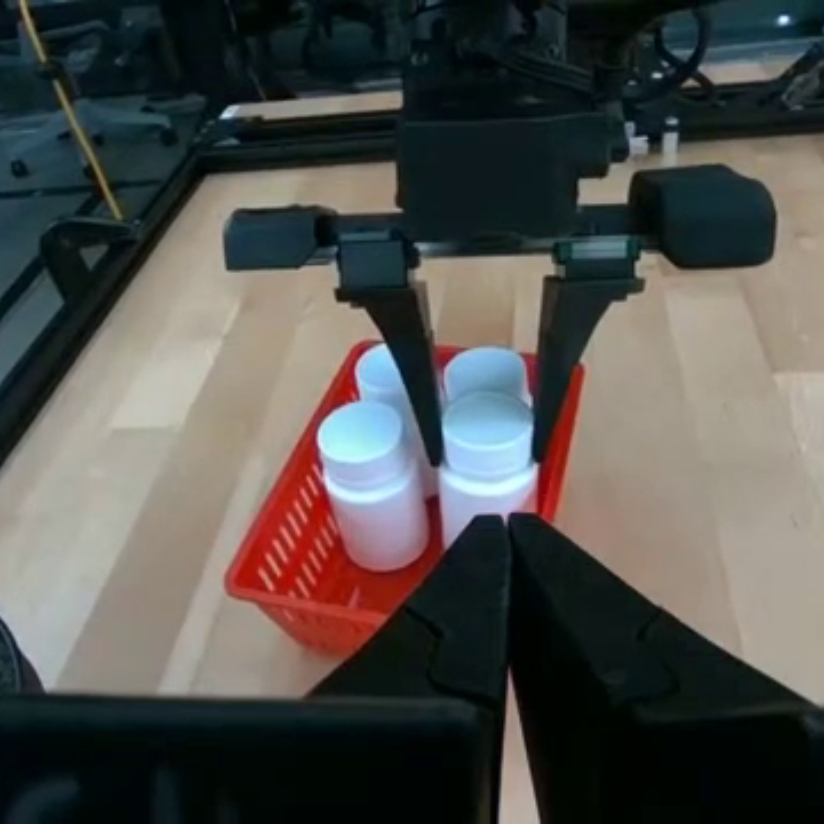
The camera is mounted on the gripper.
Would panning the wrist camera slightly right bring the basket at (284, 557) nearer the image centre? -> no
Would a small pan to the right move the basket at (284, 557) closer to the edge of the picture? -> yes
